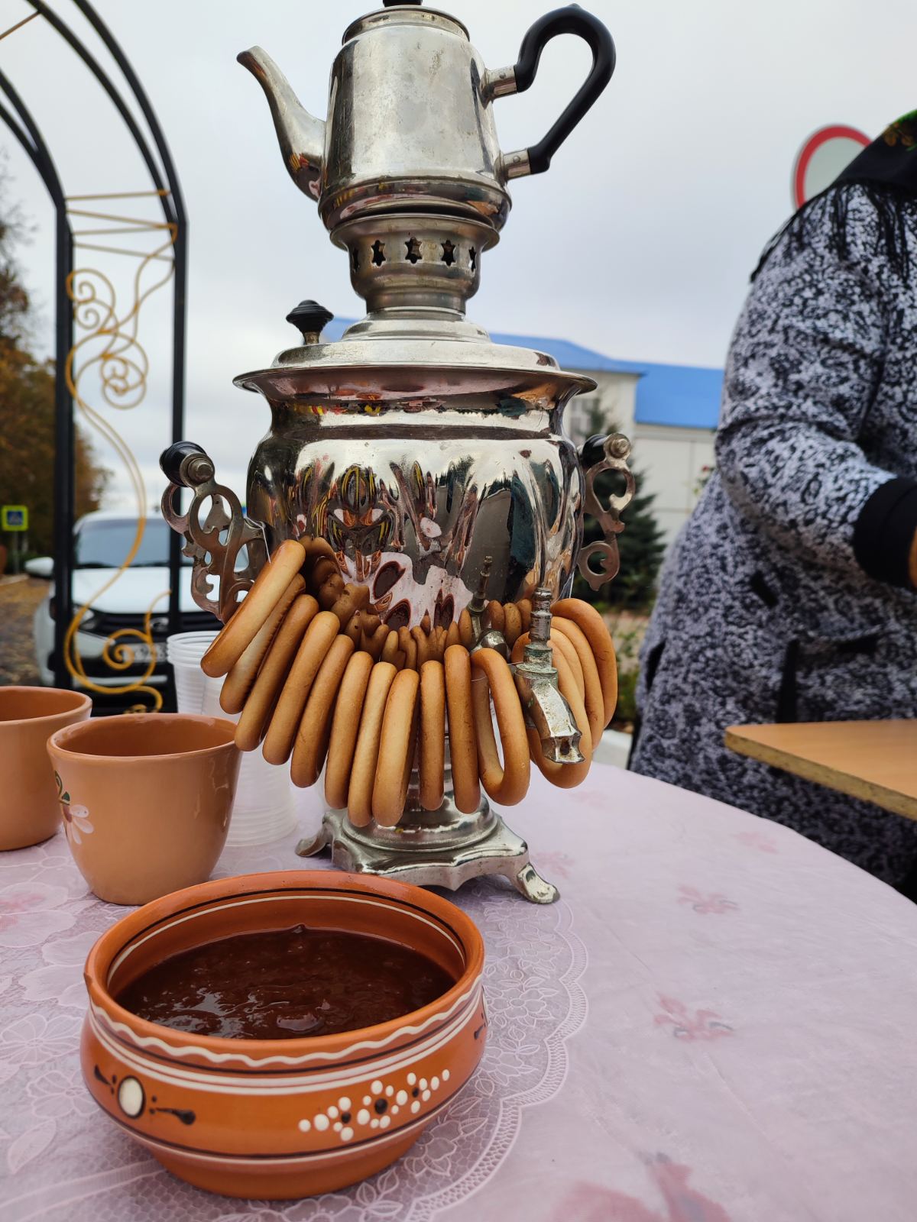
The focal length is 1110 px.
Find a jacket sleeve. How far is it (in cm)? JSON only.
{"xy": [805, 397], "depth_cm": 98.2}
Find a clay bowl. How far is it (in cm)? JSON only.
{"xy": [291, 1079], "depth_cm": 39.0}
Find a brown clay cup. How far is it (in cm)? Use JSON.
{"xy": [146, 800], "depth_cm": 58.1}
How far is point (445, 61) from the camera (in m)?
0.646
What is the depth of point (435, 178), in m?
0.639
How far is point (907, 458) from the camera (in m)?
1.021
